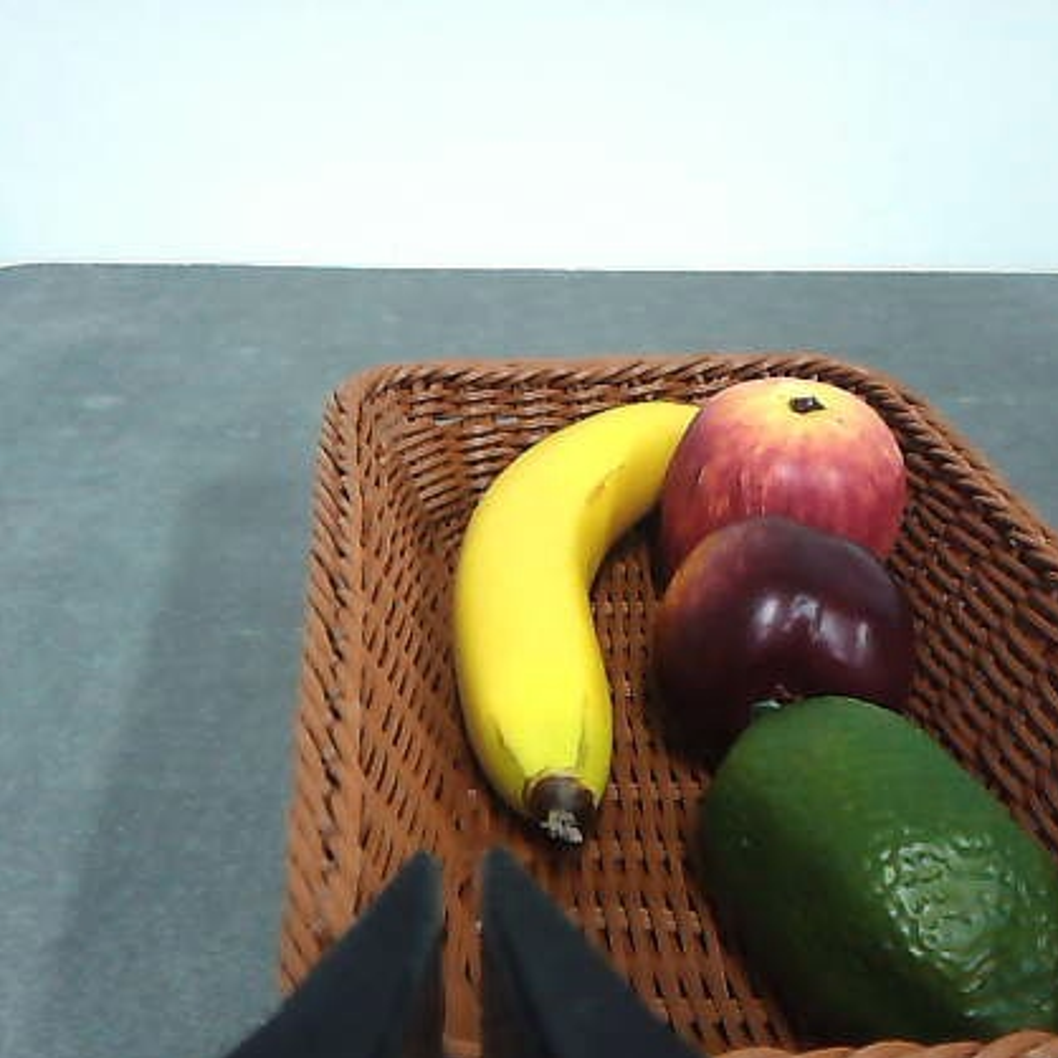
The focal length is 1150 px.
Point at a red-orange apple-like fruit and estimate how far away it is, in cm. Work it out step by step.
Location: (785, 461)
Opposite edges: (666, 476), (903, 464)
Apparent size = sqrt((903 - 666)**2 + (476 - 464)**2) = 237 px
True size ~ 6.8 cm
Depth = focal length * true size / apparent size = 1150 * 6.8 / 237 = 33.0 cm
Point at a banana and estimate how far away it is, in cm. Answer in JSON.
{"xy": [542, 611], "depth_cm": 29.9}
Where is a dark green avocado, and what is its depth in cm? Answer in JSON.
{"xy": [887, 874], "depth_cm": 21.1}
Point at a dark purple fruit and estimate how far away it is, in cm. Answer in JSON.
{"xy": [778, 621], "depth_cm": 27.7}
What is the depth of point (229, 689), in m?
0.349
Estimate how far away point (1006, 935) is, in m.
0.203
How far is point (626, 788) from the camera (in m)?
0.302
